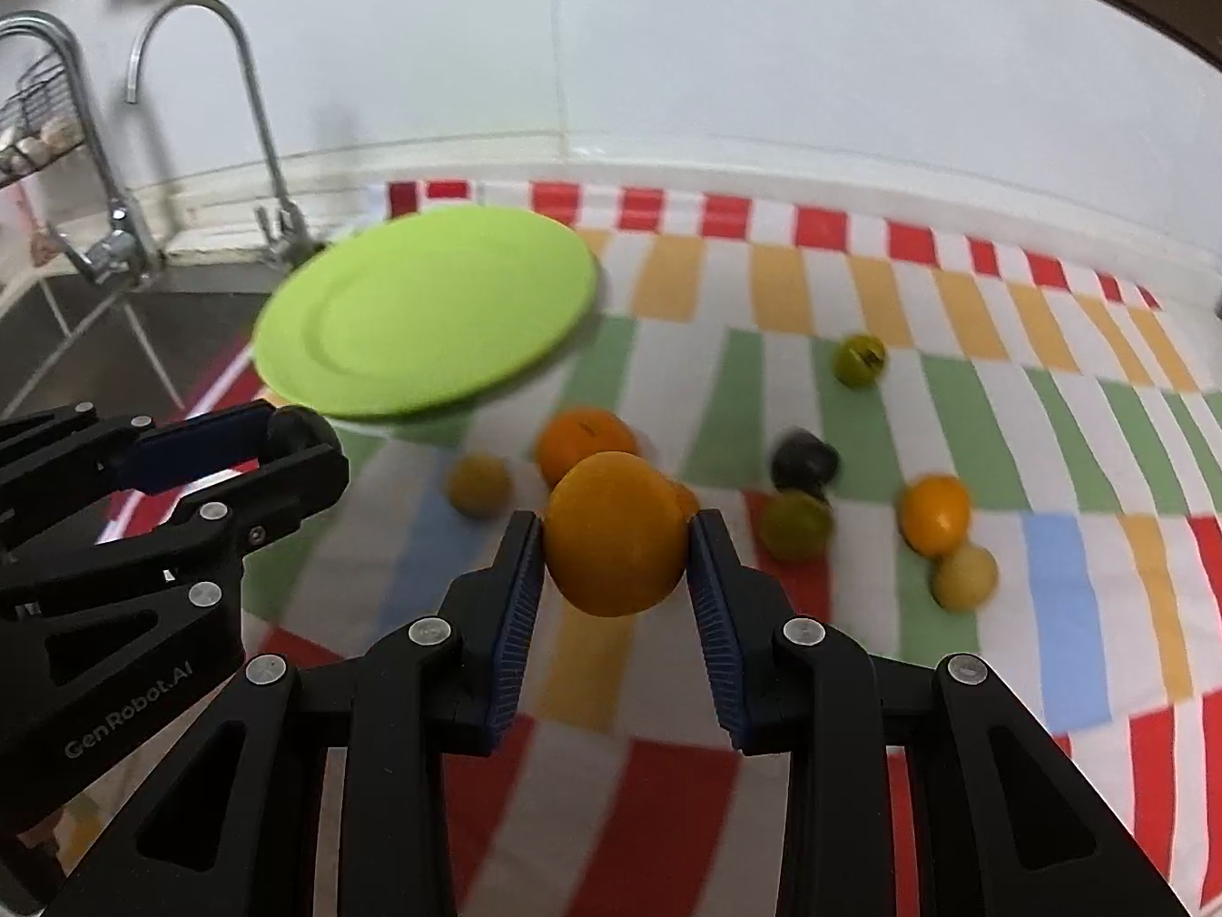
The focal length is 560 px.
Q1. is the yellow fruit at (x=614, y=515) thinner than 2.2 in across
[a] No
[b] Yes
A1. b

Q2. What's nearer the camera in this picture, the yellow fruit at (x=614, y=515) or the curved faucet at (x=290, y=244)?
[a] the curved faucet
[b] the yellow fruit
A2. b

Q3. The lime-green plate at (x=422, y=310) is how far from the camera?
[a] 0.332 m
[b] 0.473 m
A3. a

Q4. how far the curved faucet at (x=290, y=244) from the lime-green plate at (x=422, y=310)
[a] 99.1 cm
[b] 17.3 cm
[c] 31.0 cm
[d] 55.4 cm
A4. b

